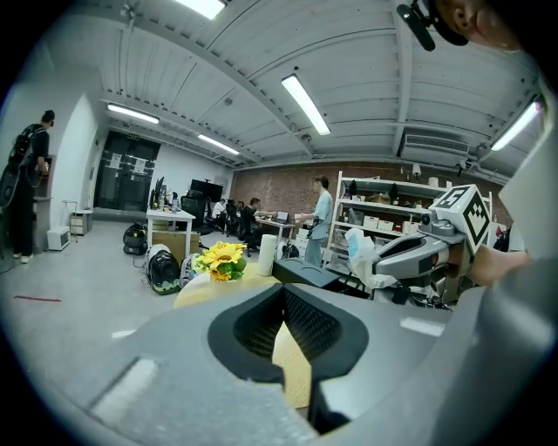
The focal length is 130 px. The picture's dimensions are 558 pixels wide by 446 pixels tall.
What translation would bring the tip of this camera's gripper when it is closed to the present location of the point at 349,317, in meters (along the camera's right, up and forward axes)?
(0.025, 0.006, -0.059)

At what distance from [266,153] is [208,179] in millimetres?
2528

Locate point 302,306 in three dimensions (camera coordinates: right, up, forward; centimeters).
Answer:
(1.5, -5.9, 8.0)

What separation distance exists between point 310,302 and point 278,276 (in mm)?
482

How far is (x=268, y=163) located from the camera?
4.29 metres

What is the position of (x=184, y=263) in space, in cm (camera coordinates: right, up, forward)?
(-99.2, -45.5, 114.4)

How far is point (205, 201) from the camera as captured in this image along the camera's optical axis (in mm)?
2597

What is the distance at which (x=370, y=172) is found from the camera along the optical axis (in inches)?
102.12

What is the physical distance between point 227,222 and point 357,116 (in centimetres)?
447.6

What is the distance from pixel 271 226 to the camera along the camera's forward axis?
3.33m

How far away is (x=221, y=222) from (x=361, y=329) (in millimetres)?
4854

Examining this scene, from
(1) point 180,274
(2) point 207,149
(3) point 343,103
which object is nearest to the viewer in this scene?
(1) point 180,274

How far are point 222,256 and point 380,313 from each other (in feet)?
1.11

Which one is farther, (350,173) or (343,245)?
(350,173)

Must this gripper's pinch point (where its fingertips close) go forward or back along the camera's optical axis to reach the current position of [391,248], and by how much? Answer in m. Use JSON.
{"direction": "forward", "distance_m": 0.062}

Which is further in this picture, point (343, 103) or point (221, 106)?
point (221, 106)

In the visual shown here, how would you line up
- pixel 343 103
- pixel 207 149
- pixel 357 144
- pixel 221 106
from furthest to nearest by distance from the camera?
1. pixel 207 149
2. pixel 357 144
3. pixel 221 106
4. pixel 343 103

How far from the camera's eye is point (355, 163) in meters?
2.81

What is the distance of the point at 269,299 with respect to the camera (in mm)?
88

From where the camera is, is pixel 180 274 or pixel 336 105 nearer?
pixel 180 274

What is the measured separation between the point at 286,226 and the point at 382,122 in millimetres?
2844

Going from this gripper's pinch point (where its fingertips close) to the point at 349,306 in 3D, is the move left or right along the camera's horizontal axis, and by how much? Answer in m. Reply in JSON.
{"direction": "right", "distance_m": 0.031}

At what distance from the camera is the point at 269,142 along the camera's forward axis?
3411 mm

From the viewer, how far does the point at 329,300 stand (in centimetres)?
7.5

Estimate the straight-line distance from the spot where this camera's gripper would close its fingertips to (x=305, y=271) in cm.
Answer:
41.8

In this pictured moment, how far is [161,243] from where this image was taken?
1.35m

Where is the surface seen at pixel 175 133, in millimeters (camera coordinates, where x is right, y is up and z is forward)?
(-3012, 2468, 2774)
